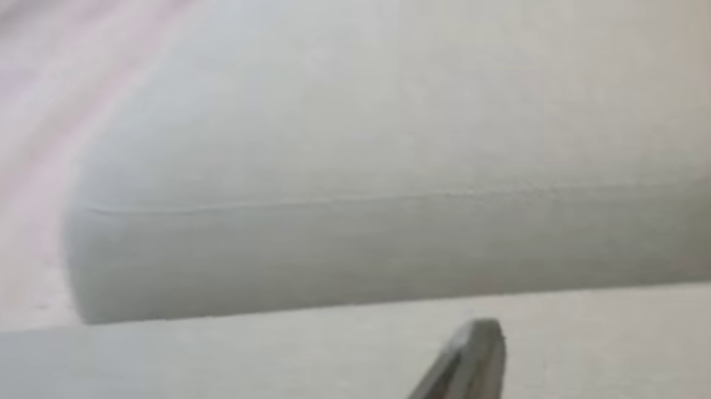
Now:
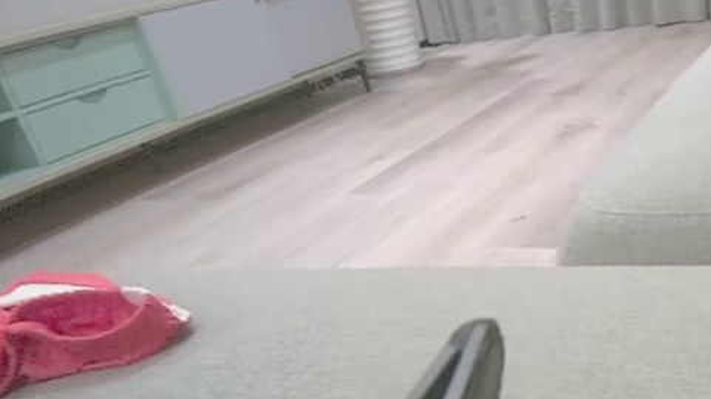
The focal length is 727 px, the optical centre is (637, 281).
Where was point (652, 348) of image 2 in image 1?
out of view
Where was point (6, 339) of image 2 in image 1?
out of view
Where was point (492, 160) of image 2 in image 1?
[90, 34]
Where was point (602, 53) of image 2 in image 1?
out of view
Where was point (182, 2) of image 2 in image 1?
out of view
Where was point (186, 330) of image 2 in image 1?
out of view
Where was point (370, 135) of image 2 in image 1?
out of view
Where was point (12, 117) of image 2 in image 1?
out of view
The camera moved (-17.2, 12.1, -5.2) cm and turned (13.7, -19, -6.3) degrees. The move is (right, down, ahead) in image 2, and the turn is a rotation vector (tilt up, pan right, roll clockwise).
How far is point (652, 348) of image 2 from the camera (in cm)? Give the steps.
In image 1: out of view, so can't triangulate
Depth by eye ≈ 35.7 cm
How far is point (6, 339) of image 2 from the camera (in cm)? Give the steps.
In image 1: out of view, so can't triangulate
Depth by eye ≈ 41.7 cm
